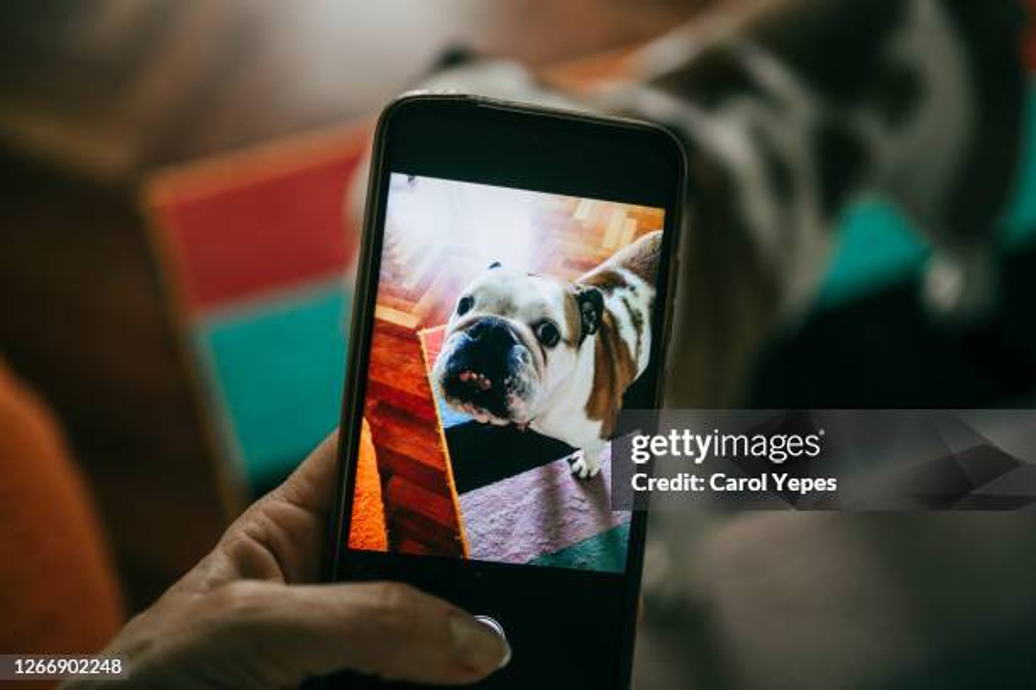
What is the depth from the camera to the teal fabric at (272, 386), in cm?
61.0
